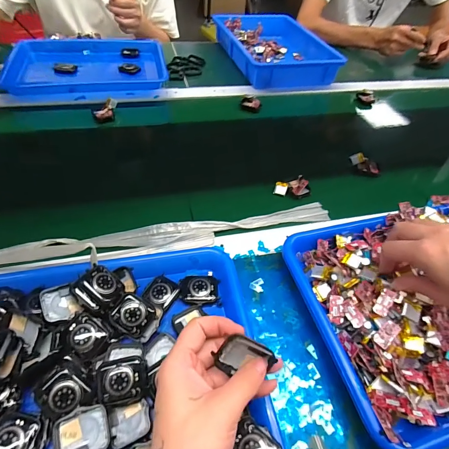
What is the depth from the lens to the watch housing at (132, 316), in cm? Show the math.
Edges: (146, 302), (121, 332)
Real span across the line of sight ≈ 4.2 cm
Span in pixels = √((146 − 121)² + (332 − 302)²) = 39 px
Focal length ≈ 300 px
Distance = focal length × real span ÷ span in pixels = 300 × 4.2 ÷ 39 = 32.3 cm
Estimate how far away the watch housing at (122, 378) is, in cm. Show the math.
Edges: (96, 381), (148, 381)
Real span across the line of sight ≈ 4.8 cm
Span in pixels = 148 − 96 = 52 px
Distance = focal length × real span ÷ span in pixels = 300 × 4.8 ÷ 52 = 27.7 cm
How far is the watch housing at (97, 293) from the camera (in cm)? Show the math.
Edges: (81, 305), (115, 274)
Real span across the line of sight ≈ 5.0 cm
Span in pixels = √((115 − 81)² + (305 − 274)²) = 46 px
Distance = focal length × real span ÷ span in pixels = 300 × 5.0 ÷ 46 = 32.6 cm
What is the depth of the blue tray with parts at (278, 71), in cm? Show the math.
Edges: (228, 55), (343, 55)
Real span across the line of sight ≈ 31.8 cm
Span in pixels = 343 − 228 = 115 px
Distance = focal length × real span ÷ span in pixels = 300 × 31.8 ÷ 115 = 83.0 cm
